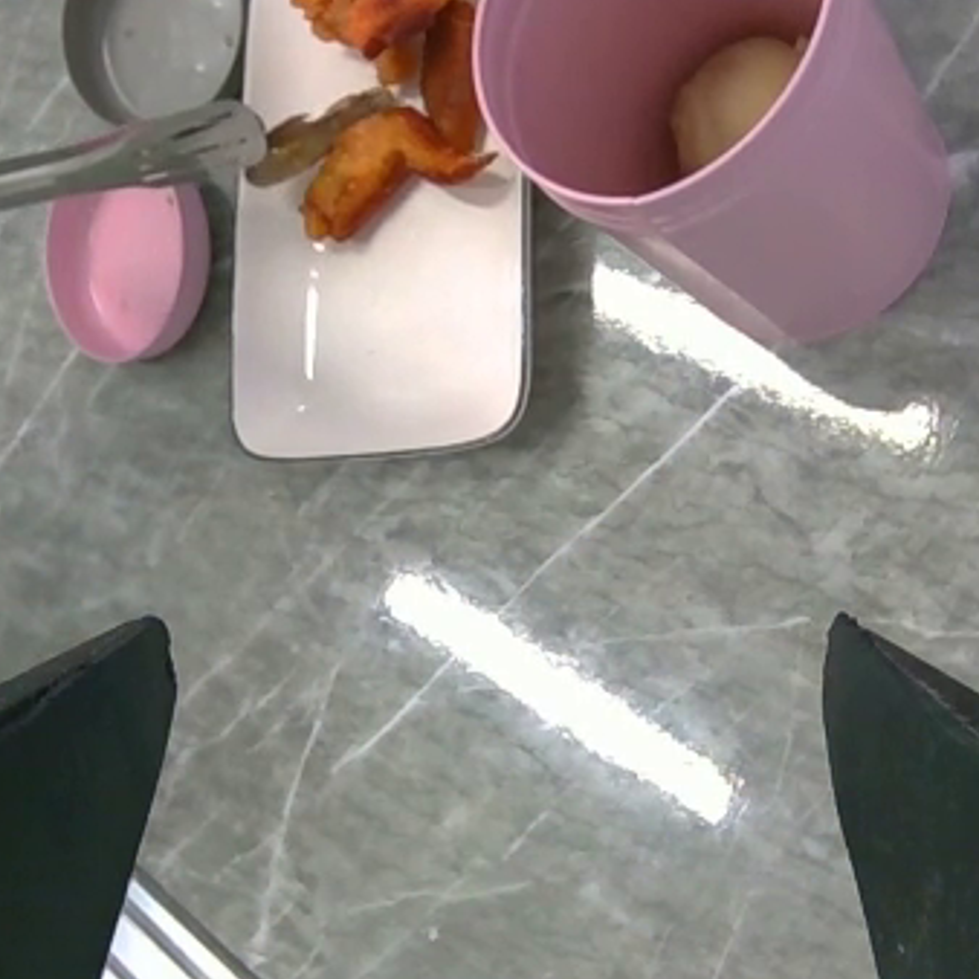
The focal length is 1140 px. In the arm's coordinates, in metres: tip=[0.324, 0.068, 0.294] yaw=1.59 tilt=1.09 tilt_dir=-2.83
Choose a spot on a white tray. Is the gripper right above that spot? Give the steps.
White tray: pixel (383, 340)
Going straight down, the gripper lands at: (922, 657)
Gap right in the picture ≈ -0.222 m
Gap up in the picture ≈ 0.141 m
Picture right, in the arm's axes = (cos(yaw), sin(yaw)) = (cos(1.59), sin(1.59)) = (-0.019, 1.000)
Picture up, in the arm's axes = (-sin(yaw), cos(yaw)) = (-1.000, -0.019)
Move = gap right × picture right + gap up × picture up = -0.222 × (-0.019, 1.000) + 0.141 × (-1.000, -0.019) = (-0.137, -0.225) m
New position = tip + move = (0.324, 0.068) + (-0.137, -0.225) = (0.187, -0.157) m
Length of the move = √((-0.137)² + (-0.225)²) = 0.263 m
Lined up (within 0.02 m)? 0.263 ≥ 0.02, so no
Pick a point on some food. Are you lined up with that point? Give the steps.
Food: pixel (745, 76)
Going straight down, the gripper lands at: (922, 657)
Gap right in the picture ≈ -0.042 m
Gap up in the picture ≈ 0.204 m
Picture right, in the arm's axes = (cos(yaw), sin(yaw)) = (cos(1.59), sin(1.59)) = (-0.019, 1.000)
Picture up, in the arm's axes = (-sin(yaw), cos(yaw)) = (-1.000, -0.019)
Move = gap right × picture right + gap up × picture up = -0.042 × (-0.019, 1.000) + 0.204 × (-1.000, -0.019) = (-0.203, -0.046) m
New position = tip + move = (0.324, 0.068) + (-0.203, -0.046) = (0.121, 0.022) m
Length of the move = √((-0.203)² + (-0.046)²) = 0.208 m
Lined up (within 0.02 m)? 0.208 ≥ 0.02, so no
